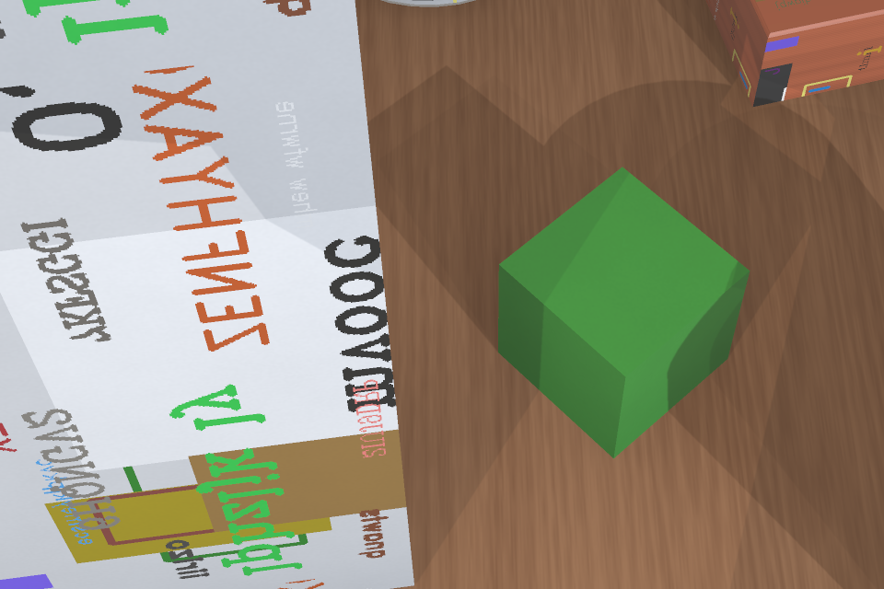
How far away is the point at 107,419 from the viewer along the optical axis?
282mm

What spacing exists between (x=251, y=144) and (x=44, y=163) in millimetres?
28

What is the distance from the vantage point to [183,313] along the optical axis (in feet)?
0.841

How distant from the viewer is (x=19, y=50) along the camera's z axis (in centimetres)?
20.1

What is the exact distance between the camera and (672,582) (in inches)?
14.29

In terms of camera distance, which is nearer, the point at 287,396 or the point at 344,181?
the point at 344,181

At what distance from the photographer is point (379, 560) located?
34.9cm

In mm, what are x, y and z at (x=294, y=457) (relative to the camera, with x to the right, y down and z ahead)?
(-27, 30, 303)

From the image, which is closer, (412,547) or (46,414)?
(46,414)

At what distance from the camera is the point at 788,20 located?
0.410 m

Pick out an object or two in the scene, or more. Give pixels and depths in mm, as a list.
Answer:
- cube (618, 310): 355 mm

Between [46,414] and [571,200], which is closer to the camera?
[46,414]

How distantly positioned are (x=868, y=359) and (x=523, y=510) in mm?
92

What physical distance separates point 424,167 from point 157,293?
18.2 centimetres

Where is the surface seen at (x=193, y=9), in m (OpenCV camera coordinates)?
(-0.030, -0.035, 0.199)

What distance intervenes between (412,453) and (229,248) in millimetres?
147

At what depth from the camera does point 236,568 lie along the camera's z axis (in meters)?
0.342

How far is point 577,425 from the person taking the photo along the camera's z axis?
1.260 ft
